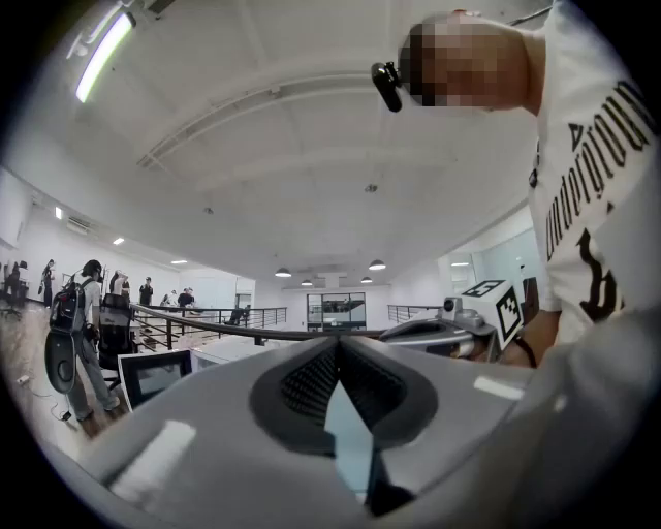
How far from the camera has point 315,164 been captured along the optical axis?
99.33 inches

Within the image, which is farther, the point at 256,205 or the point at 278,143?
the point at 256,205

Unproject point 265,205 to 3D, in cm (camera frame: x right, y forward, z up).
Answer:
(-158.6, 346.0, 136.3)

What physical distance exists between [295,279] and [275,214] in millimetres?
4669

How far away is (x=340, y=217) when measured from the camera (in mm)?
4036

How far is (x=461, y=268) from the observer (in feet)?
12.62

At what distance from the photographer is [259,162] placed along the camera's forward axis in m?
2.34

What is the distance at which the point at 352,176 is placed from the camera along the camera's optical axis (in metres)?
2.79

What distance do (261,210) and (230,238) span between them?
154.4 centimetres

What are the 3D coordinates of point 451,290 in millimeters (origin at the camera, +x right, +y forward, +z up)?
(3035, 3340, -742)

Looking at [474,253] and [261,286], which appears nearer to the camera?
[474,253]

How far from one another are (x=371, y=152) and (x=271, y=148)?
166.3 cm

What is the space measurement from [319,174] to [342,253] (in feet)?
11.66

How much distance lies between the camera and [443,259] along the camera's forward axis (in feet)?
11.72

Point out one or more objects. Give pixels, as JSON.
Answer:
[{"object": "open door", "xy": [156, 375]}]

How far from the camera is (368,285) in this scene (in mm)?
7831

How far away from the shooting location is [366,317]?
746.8 centimetres

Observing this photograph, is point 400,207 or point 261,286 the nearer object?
point 400,207
